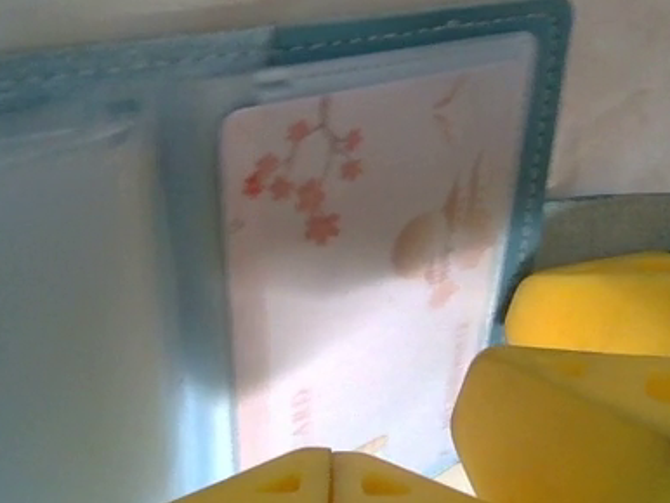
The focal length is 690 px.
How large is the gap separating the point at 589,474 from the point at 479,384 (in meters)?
0.023

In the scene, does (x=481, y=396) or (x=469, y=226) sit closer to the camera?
(x=481, y=396)

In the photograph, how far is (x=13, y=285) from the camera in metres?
0.084

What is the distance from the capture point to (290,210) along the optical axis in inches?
3.95

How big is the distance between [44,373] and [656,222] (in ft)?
0.401

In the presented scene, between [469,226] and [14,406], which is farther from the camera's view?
[469,226]

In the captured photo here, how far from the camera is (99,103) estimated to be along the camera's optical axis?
8.1 centimetres

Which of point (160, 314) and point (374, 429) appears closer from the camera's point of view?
point (160, 314)

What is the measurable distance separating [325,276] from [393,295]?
0.016 m

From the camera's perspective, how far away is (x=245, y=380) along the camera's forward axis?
0.357ft

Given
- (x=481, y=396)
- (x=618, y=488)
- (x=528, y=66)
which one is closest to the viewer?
(x=618, y=488)

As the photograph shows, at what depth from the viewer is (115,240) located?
89 mm

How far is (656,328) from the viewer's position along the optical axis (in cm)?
12.9

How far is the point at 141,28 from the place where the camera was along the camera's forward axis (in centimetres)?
8.0

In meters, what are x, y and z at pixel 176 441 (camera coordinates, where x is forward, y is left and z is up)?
(0.107, 0.025, -0.030)

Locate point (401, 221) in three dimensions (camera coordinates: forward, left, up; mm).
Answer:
(113, -11, 5)

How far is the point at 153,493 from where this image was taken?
4.31 inches

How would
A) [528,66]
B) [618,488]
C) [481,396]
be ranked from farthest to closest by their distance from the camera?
[528,66] > [481,396] > [618,488]

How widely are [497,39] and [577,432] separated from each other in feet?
0.216

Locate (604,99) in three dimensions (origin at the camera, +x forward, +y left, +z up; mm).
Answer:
(137, -54, 31)

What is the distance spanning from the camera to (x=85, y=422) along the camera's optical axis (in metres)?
0.098

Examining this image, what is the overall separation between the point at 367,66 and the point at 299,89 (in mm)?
12

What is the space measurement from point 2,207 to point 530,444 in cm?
6.9
